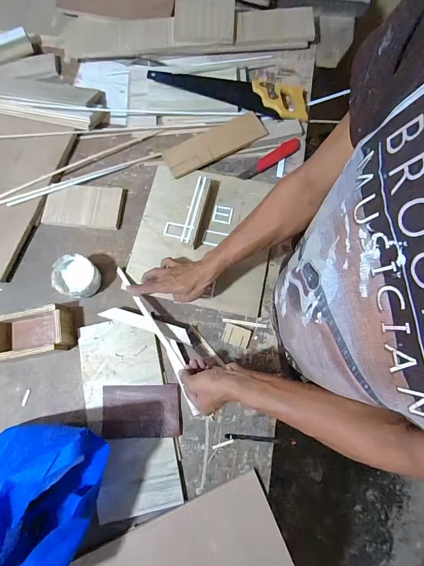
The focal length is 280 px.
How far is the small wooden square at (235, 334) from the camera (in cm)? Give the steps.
Opposite edges: (222, 332), (250, 341)
Actual span ≈ 6.2 cm
Apparent span = sqrt((250 - 222)^2 + (341 - 332)^2) = 29 px
Distance = focal length * actual span / apparent span = 280 * 6.2 / 29 = 59.9 cm
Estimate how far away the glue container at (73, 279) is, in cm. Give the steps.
Opposite edges: (51, 276), (101, 276)
Actual span ≈ 11.2 cm
Apparent span = 101 - 51 = 50 px
Distance = focal length * actual span / apparent span = 280 * 11.2 / 50 = 62.7 cm
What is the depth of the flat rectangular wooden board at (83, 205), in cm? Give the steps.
Opposite edges: (45, 203), (123, 209)
Actual span ≈ 19.3 cm
Apparent span = sqrt((123 - 45)^2 + (209 - 203)^2) = 78 px
Distance = focal length * actual span / apparent span = 280 * 19.3 / 78 = 69.3 cm
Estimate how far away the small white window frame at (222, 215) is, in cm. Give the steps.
Opposite edges: (212, 212), (232, 216)
Actual span ≈ 4.7 cm
Apparent span = sqrt((232 - 212)^2 + (216 - 212)^2) = 20 px
Distance = focal length * actual span / apparent span = 280 * 4.7 / 20 = 65.8 cm
